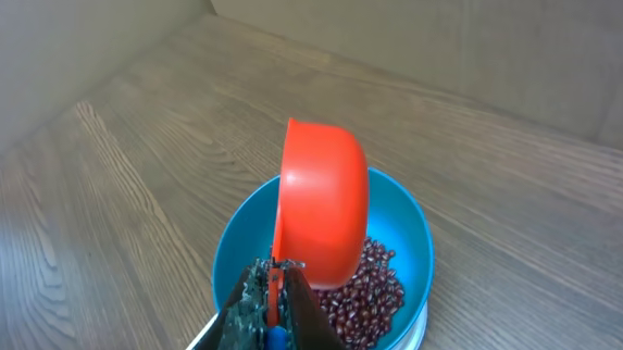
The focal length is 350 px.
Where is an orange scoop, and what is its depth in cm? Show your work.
Position in the image: (324, 182)
Endpoints: (278, 201), (366, 210)
Span in pixels = √((366 - 278)² + (210 - 201)²) = 88 px
Physical span ≈ 3.3 cm
Depth = focal length × physical span / span in pixels = 350 × 3.3 / 88 = 13.1 cm
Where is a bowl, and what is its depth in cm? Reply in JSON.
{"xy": [397, 225], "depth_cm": 29.5}
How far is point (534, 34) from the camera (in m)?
0.329
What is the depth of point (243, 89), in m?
0.634
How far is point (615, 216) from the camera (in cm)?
30.4
